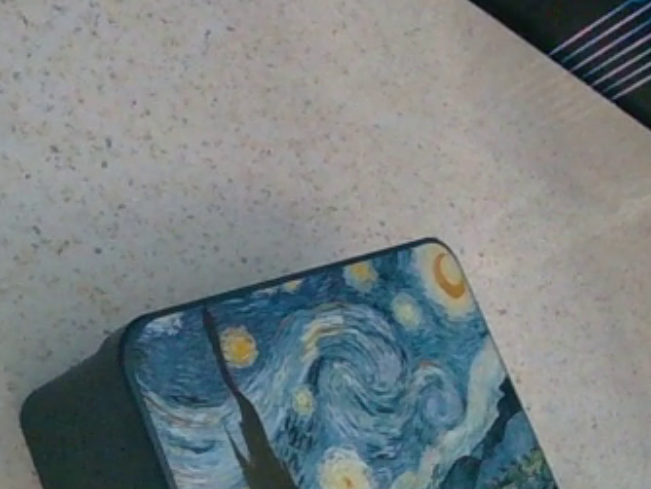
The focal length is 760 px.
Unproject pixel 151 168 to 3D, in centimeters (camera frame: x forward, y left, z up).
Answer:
(32.9, 7.7, 3.3)

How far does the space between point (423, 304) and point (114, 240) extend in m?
0.126

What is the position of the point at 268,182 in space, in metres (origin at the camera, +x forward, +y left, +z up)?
(0.379, 0.029, 0.031)

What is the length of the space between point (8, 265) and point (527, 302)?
0.347 m

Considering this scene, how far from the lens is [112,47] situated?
1.120ft

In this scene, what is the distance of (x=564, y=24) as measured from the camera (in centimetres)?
69.7

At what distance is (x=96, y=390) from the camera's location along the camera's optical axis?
0.206m

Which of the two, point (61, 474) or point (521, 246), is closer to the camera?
point (61, 474)

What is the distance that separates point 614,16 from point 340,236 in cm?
43.0

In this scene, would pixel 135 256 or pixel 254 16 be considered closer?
pixel 135 256

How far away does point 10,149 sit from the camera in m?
0.284

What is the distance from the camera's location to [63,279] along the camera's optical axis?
10.93 inches

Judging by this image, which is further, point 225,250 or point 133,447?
point 225,250

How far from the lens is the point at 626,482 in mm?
505

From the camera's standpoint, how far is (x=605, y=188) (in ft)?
2.226

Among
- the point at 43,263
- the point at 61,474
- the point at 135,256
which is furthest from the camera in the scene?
the point at 135,256

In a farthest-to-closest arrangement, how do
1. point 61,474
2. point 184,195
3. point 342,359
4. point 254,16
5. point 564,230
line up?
point 564,230, point 254,16, point 184,195, point 342,359, point 61,474

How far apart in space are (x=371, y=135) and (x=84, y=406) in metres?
0.287

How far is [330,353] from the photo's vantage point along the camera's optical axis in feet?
0.821

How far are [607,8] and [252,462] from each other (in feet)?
1.985

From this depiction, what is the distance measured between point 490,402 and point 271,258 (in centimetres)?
12.1

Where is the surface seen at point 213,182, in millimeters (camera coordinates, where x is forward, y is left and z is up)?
(353, 53, 29)

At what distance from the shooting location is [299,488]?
220mm
